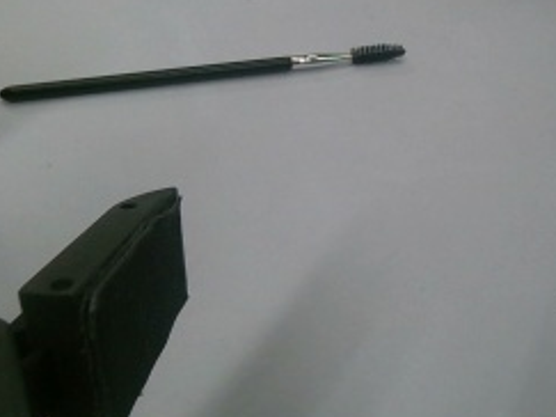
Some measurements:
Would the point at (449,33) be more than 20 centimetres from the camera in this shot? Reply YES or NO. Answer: YES.
